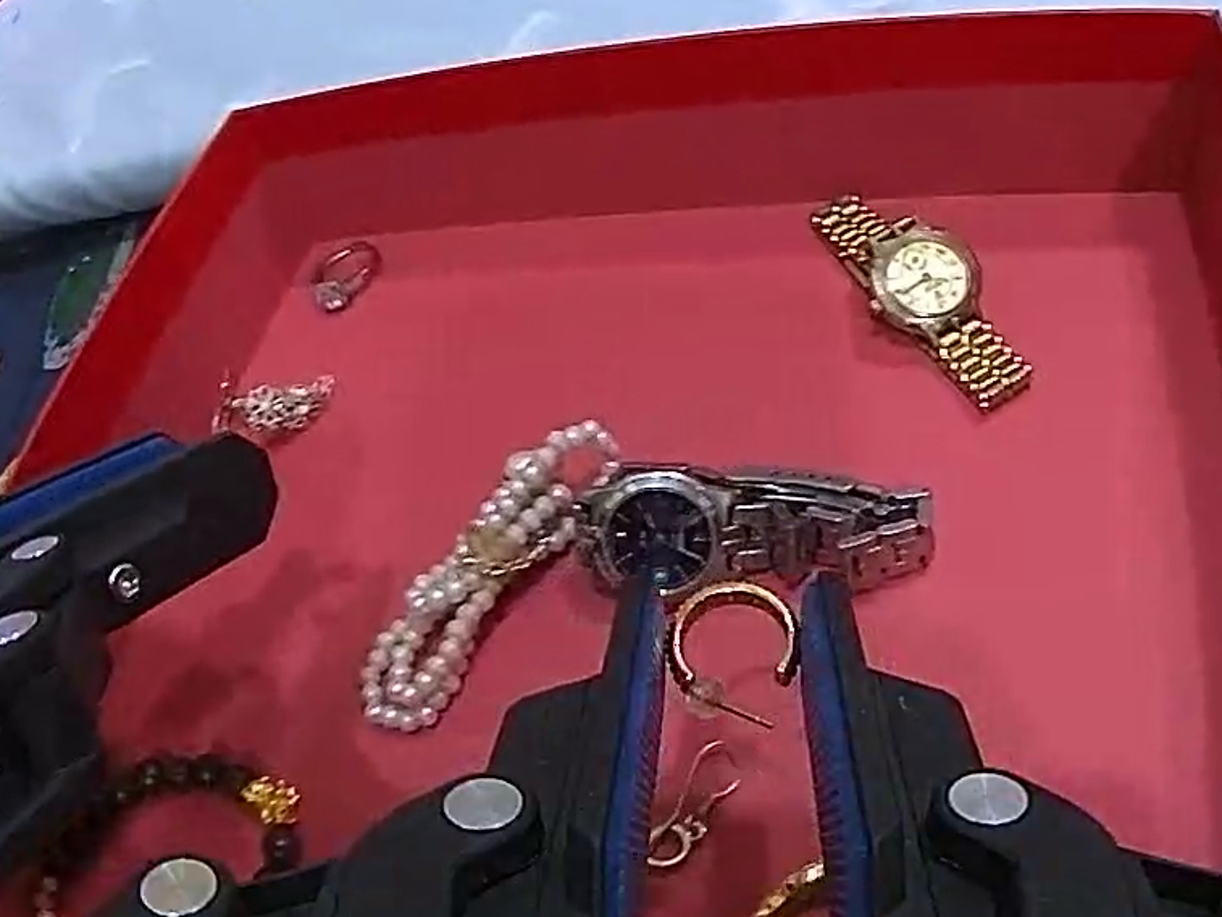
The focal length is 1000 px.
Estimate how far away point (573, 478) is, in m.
0.182
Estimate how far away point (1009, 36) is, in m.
0.188
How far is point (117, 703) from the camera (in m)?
0.183
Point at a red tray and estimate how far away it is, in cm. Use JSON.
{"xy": [1163, 611], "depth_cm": 15.5}
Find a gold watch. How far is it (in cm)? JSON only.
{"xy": [920, 276], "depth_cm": 19.7}
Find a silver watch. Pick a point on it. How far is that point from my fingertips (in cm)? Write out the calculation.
Where the fingertips would meet: at (742, 643), depth: about 12.9 cm
Silver watch: at (678, 523), depth: about 17.1 cm
Forward = object depth - fingertip depth = 17.1 - 12.9 = 4.2 cm
Right of the fingertips: about -1.1 cm
Down from the fingertips: about -1.0 cm
Straight-line distance = sqrt(forward^2 + right^2 + down^2) = sqrt(4.2^2 + (-1.1)^2 + (-1.0)^2) = 4.5 cm
